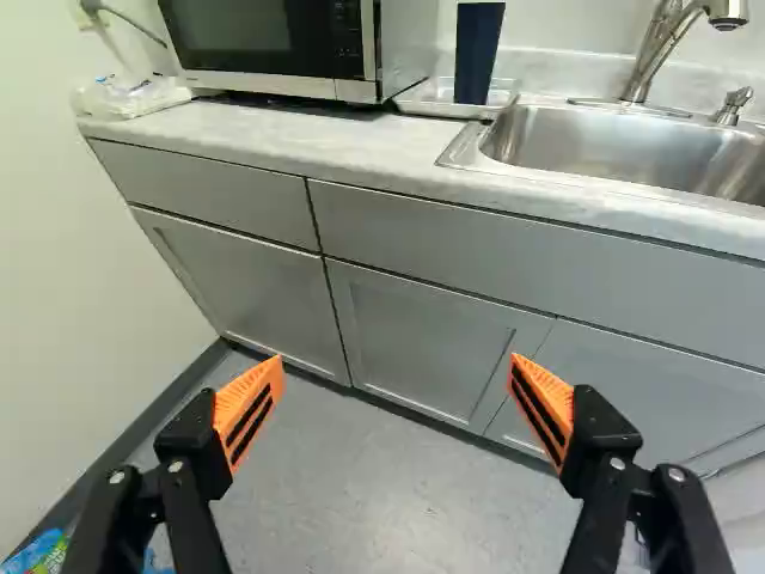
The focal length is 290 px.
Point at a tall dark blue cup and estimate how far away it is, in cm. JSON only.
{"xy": [479, 20], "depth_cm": 51.0}
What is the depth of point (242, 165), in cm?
50.8
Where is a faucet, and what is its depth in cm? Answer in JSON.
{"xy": [667, 30], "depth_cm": 50.6}
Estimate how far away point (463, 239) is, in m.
0.439
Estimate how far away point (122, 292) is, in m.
0.844
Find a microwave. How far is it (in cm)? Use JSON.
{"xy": [347, 50], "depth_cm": 50.0}
